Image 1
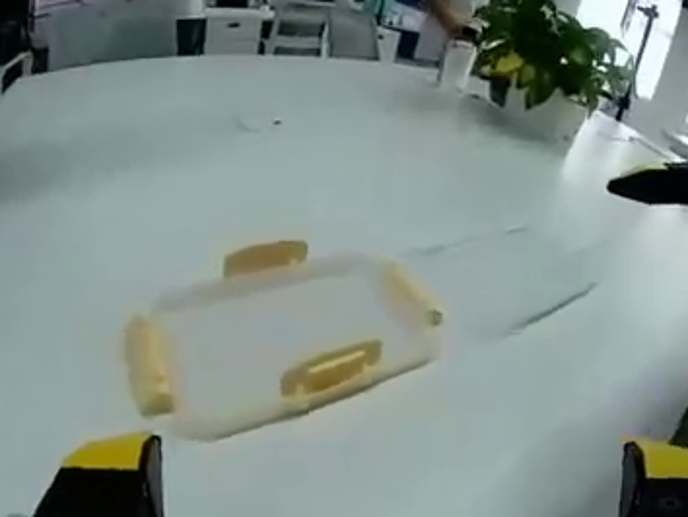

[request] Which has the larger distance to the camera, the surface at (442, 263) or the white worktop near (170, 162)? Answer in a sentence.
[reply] That would be the white worktop near (170, 162).
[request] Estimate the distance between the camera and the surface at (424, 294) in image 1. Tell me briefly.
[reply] Depth: 294 mm.
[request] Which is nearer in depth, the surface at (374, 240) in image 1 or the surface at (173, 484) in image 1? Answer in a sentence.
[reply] That's the surface at (173, 484) in image 1.
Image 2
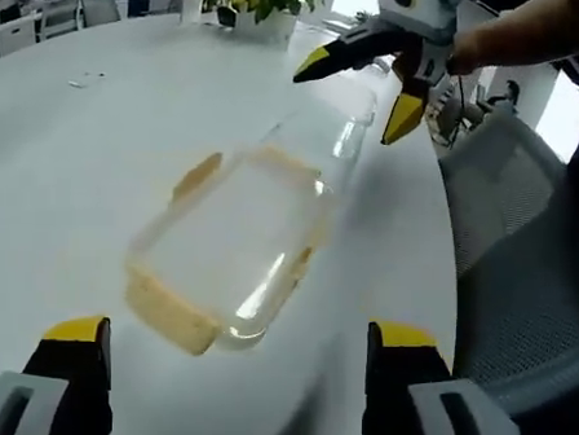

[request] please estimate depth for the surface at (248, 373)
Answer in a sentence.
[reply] The surface at (248, 373) sits about 144 mm away.
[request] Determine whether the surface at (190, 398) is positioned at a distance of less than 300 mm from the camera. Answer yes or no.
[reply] Yes.
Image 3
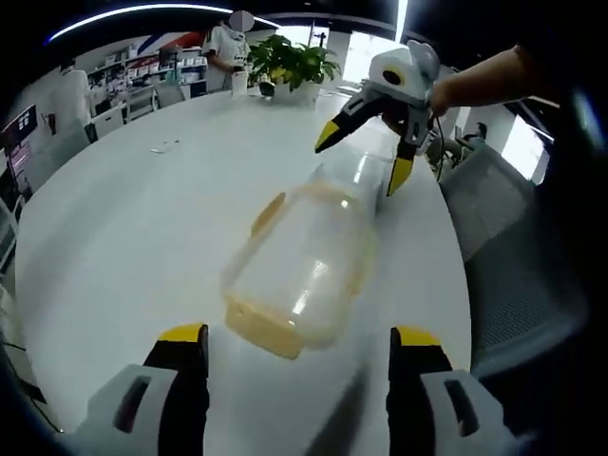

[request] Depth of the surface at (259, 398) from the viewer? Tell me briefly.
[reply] Depth: 104 mm.
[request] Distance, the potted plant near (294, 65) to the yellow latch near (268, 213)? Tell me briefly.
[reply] roughly 743 mm
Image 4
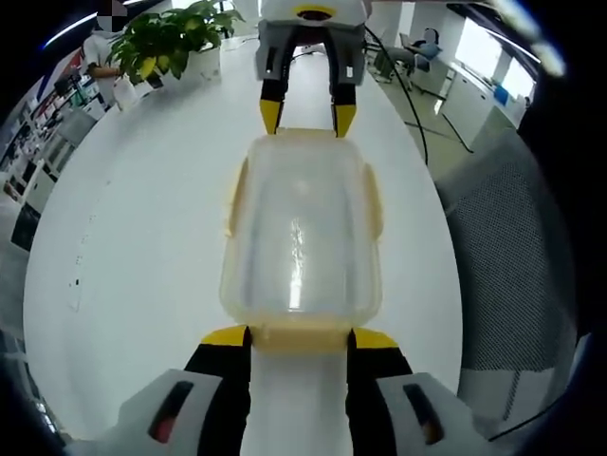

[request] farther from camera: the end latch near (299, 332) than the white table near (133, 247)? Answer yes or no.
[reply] No.
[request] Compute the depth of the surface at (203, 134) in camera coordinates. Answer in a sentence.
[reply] Its depth is about 297 mm.
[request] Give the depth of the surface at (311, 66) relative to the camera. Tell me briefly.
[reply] 460 mm.
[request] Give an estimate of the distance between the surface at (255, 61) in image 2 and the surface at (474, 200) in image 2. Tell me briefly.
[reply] 529 mm or so.
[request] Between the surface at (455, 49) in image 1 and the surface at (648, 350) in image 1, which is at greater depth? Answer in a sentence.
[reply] The surface at (455, 49) in image 1 sits farther back.
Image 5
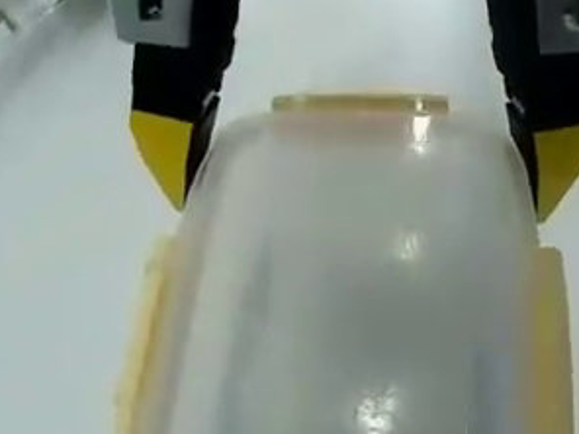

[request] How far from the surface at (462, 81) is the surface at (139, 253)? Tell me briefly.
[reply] Around 224 mm, point to point.
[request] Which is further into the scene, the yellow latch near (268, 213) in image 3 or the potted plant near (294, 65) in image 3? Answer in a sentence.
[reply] The potted plant, it's more distant.
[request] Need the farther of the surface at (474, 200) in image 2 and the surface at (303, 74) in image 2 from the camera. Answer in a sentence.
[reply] The surface at (474, 200) in image 2 is farther.
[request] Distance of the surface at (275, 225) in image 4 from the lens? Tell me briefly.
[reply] About 195 mm.
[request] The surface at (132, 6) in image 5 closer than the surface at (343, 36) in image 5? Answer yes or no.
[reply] Yes.
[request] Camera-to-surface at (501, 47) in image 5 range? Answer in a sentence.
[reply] I'd say 91 mm.
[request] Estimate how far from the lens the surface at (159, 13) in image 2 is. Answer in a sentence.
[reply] The surface at (159, 13) in image 2 sits about 1151 mm away.
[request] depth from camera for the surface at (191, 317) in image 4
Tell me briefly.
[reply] Maybe 175 mm.
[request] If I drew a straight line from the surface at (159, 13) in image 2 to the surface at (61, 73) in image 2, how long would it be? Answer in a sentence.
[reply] The distance is about 1268 mm.
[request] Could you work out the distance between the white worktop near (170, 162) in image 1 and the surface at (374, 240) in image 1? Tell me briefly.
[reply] Just about 256 mm.
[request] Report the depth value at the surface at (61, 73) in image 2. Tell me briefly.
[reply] Estimated at 336 mm.
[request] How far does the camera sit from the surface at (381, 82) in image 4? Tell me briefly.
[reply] 2125 mm from the camera.
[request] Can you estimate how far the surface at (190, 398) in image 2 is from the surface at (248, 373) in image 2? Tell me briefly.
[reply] Best guess: 38 mm.
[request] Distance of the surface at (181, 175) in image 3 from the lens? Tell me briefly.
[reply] Estimated at 270 mm.
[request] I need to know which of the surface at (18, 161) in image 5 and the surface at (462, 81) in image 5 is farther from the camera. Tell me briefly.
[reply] Farther: the surface at (18, 161) in image 5
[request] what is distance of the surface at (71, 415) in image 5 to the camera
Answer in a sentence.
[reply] That's 175 mm.
